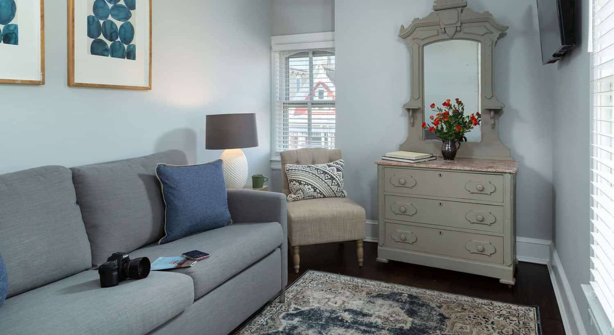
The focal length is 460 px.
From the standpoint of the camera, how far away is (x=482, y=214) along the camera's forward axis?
3.10 m

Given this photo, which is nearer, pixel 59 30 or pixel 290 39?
pixel 59 30

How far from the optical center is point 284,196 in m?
2.82

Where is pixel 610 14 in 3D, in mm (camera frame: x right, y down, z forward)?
(913, -458, 1373)

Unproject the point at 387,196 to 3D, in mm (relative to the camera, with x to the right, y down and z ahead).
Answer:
(610, 222, 3469)

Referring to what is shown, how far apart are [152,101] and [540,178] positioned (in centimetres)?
289

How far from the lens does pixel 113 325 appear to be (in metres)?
1.54

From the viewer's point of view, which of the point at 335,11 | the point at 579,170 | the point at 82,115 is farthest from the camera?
the point at 335,11

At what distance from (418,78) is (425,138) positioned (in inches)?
19.7

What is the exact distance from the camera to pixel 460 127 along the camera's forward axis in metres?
3.37

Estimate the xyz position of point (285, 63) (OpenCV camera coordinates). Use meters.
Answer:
(-0.21, -1.06, 4.63)

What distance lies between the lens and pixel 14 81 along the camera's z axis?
7.17 feet

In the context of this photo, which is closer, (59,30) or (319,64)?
(59,30)

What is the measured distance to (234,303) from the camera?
2324mm

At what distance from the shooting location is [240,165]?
3.45 meters

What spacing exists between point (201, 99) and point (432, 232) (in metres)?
2.03

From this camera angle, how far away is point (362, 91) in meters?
4.05

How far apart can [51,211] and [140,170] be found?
630 mm

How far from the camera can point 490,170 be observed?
3043mm

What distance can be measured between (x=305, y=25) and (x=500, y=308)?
3036mm

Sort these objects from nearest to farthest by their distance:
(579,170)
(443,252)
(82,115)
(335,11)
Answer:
(579,170) < (82,115) < (443,252) < (335,11)

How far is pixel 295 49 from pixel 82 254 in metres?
3.03

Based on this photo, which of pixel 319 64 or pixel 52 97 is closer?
pixel 52 97
